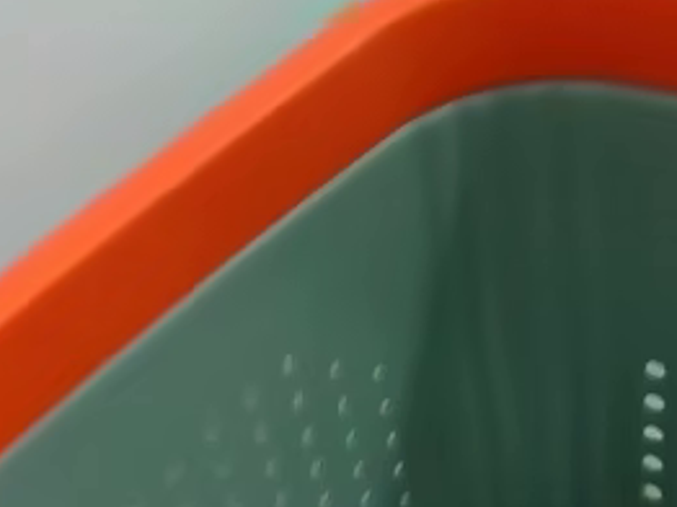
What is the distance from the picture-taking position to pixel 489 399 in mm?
346

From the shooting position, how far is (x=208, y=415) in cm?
28.6

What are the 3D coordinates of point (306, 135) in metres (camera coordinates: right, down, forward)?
(-0.006, -0.021, 0.278)

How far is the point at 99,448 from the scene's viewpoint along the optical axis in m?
0.27

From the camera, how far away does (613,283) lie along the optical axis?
0.32 m

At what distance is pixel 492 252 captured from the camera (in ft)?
1.05

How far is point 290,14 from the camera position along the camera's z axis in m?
0.34

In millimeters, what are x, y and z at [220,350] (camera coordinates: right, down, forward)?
(-21, 17, 282)

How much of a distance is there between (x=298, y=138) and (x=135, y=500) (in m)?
0.07

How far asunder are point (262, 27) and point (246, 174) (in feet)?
0.24

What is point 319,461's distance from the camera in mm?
319

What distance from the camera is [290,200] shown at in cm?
28.1

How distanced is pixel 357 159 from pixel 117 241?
0.186 ft

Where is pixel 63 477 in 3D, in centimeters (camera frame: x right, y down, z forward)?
(-4.6, 3.8, 26.3)

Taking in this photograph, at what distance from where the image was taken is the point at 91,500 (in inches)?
10.65
